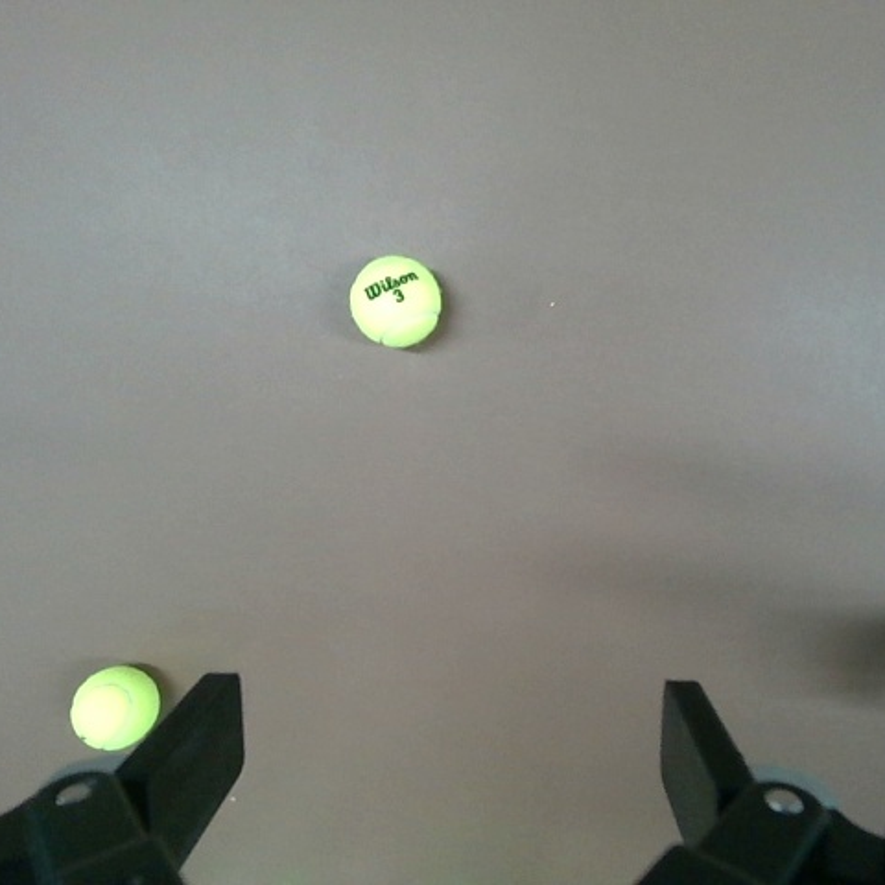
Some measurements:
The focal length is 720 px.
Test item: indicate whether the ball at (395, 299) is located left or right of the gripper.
Left.
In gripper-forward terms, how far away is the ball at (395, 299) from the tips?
Approximately 374 millimetres.
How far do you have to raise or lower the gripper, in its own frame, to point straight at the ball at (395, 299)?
Up by 141 millimetres.
